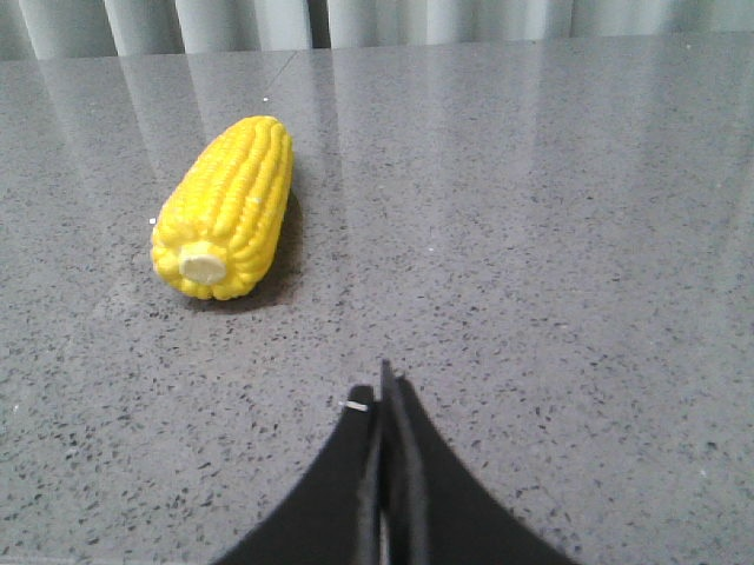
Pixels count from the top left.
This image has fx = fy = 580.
1. How do I reposition the tool tip sideways and up or down so it's aimed at the corn? Round it.
Left by 6 cm / up by 1 cm
2. In the direction the gripper is pointing, how far off is the corn? Round it.
13 cm
